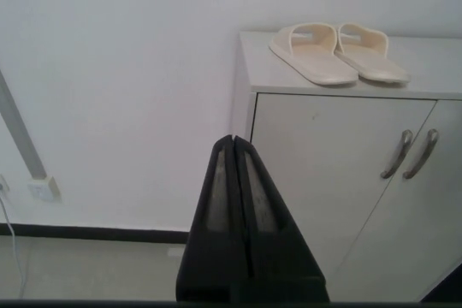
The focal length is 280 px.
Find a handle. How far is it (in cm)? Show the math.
Pixel: (432, 136)
Endpoints: (408, 179), (437, 130)
Span in the image = sqrt((437 - 408)**2 + (179 - 130)**2) = 57 px
Actual span ~ 7.4 cm
Distance from the camera = focal length * actual span / span in the image = 280 * 7.4 / 57 = 36.4 cm
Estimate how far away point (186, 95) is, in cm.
56.5
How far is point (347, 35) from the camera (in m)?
0.369
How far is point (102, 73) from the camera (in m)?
0.540
